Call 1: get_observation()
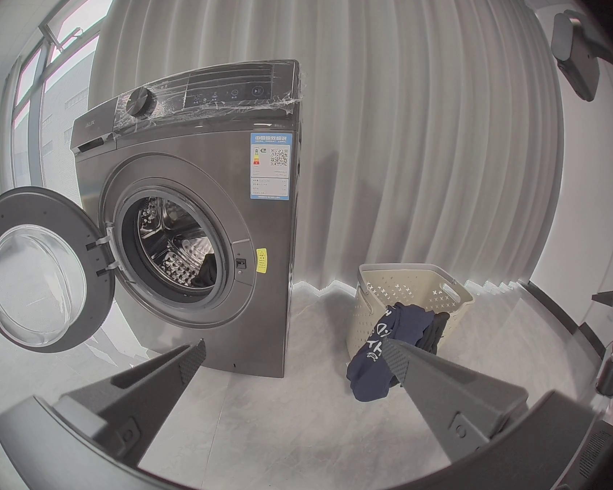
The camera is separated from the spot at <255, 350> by 47.3 centimetres.
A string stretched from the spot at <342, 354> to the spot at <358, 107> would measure 105.4 centimetres.
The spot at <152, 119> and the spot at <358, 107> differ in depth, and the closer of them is the spot at <152, 119>.
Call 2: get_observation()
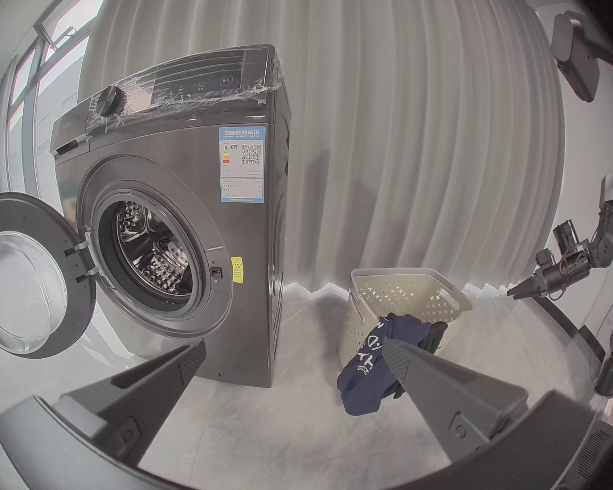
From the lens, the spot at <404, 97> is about 65.5 centimetres away.
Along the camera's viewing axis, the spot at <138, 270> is 42.6 centimetres out.
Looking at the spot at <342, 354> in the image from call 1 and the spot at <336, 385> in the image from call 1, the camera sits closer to the spot at <336, 385> in the image from call 1.
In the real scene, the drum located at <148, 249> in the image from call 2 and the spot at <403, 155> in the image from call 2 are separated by 114.4 centimetres, point to point.
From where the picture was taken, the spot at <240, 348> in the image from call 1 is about 47.2 centimetres away.
